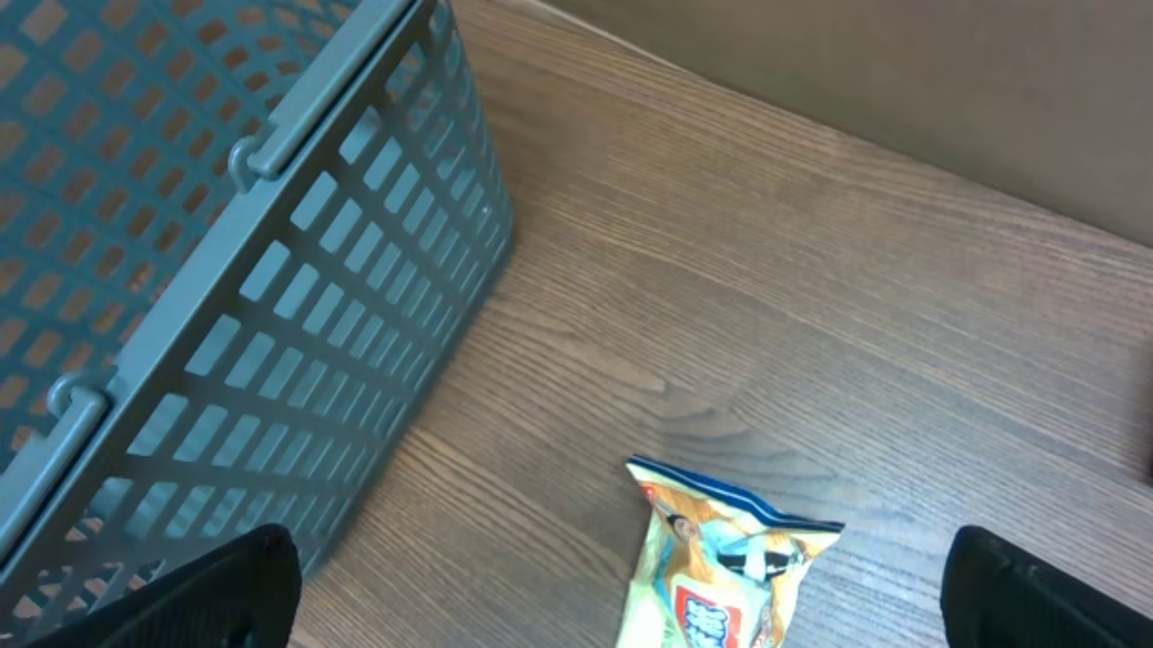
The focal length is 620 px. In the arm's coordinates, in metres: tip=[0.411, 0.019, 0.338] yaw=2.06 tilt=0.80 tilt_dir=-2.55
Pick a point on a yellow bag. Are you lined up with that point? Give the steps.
Yellow bag: pixel (728, 550)
Where the gripper would land, going straight down: (659, 562)
Gap right in the picture ~ 0.041 m
Gap up in the picture ~ 0.007 m
Picture right, in the arm's axes = (cos(yaw), sin(yaw)) = (cos(2.06), sin(2.06)) = (-0.470, 0.883)
Picture up, in the arm's axes = (-sin(yaw), cos(yaw)) = (-0.883, -0.470)
Move = gap right * picture right + gap up * picture up = 0.041 * (-0.470, 0.883) + 0.007 * (-0.883, -0.470) = (-0.025, 0.033) m
New position = tip + move = (0.411, 0.019) + (-0.025, 0.033) = (0.386, 0.052) m
Distance to move = sqrt((-0.025)**2 + 0.033**2) = 0.041 m
Lined up (within 0.02 m)? 0.041 >= 0.02, so no
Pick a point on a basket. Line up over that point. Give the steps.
Basket: pixel (255, 206)
Where the gripper would land, going straight down: (659, 562)
Gap right in the picture ~ -0.137 m
Gap up in the picture ~ 0.118 m
Picture right, in the arm's axes = (cos(yaw), sin(yaw)) = (cos(2.06), sin(2.06)) = (-0.470, 0.883)
Picture up, in the arm's axes = (-sin(yaw), cos(yaw)) = (-0.883, -0.470)
Move = gap right * picture right + gap up * picture up = -0.137 * (-0.470, 0.883) + 0.118 * (-0.883, -0.470) = (-0.040, -0.176) m
New position = tip + move = (0.411, 0.019) + (-0.040, -0.176) = (0.371, -0.157) m
Distance to move = sqrt((-0.040)**2 + (-0.176)**2) = 0.180 m
Lined up before moving (within 0.02 m)? 0.180 >= 0.02, so no
